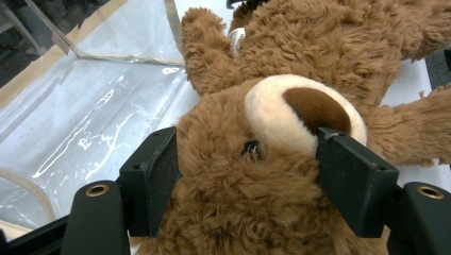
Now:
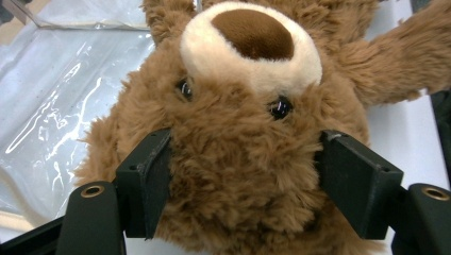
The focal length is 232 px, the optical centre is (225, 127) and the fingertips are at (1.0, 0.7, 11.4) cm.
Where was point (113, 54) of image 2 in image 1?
[142, 85]
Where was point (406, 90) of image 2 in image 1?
[421, 158]
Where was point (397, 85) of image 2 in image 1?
[414, 153]
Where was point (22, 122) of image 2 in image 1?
[55, 144]
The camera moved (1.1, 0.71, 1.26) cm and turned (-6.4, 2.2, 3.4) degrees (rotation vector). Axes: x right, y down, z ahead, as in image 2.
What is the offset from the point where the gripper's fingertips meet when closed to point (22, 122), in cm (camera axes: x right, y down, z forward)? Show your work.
In image 1: (55, 144)
Lens distortion: small
Without the rotation = (55, 144) rotated by (6.4, -2.2, -3.4) degrees = (42, 129)
Shift in x = 42 - 22 = 20 px
Pixels from centre = 42 - 225 = -183 px
Depth = (focal length · move right - pixels from centre · move ahead) / shift = (232 · 1.1 - (-183) · 1.26) / 20 = (255.2 - (-230.58)) / 20 = 485.78 / 20 = 24.3 cm
Right of the camera ≈ -21.5 cm
Down from the camera ≈ -0.5 cm
From the fingertips = (right, down, depth) - fingertips = (-21.5, -0.5, 24.3) - (1.0, 0.7, 11.4) = (-22.5, -1.2, 12.9) cm
If I closed now, would that point be between the fingertips? no
